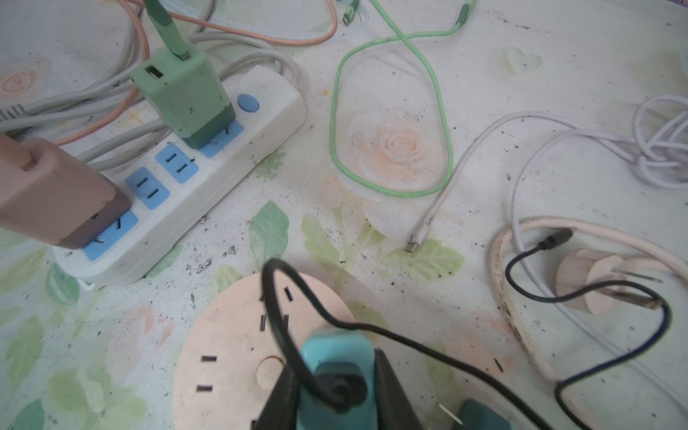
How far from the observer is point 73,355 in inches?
6.10

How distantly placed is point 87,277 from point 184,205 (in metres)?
0.066

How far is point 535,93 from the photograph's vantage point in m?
0.221

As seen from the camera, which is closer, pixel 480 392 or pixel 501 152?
pixel 480 392

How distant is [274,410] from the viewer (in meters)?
0.064

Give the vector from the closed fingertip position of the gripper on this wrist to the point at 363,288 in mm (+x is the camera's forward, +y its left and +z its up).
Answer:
(71, -19, 11)

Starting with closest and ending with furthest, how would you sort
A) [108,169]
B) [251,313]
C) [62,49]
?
[251,313]
[108,169]
[62,49]

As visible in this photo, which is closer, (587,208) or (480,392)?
(480,392)

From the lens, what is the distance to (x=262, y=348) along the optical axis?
12.6 centimetres

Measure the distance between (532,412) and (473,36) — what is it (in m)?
0.307

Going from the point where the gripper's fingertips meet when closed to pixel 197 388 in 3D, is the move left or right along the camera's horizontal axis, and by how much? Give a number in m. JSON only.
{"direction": "left", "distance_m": 0.069}

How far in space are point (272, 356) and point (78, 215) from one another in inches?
5.14

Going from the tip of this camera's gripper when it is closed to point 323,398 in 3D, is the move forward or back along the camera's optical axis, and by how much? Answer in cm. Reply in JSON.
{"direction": "back", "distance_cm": 2.6}

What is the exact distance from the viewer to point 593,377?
145 mm

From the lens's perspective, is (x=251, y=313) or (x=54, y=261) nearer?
(x=251, y=313)

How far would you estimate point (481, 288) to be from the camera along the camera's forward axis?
0.164 metres

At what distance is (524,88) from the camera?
223 millimetres

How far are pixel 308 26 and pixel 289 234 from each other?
0.726ft

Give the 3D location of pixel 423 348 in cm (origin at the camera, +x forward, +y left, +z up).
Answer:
(15.2, -5.4, -7.1)

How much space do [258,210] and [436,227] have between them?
13.5cm

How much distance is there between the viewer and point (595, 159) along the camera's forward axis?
19.6cm

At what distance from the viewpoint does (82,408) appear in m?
0.145

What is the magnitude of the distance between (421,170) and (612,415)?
0.179 metres

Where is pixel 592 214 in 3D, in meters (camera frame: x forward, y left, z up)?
(0.180, -0.192, 0.010)

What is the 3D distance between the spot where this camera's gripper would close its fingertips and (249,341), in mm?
56

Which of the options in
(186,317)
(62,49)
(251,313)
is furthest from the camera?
(62,49)

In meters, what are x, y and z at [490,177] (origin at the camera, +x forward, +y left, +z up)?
(0.192, -0.122, 0.037)
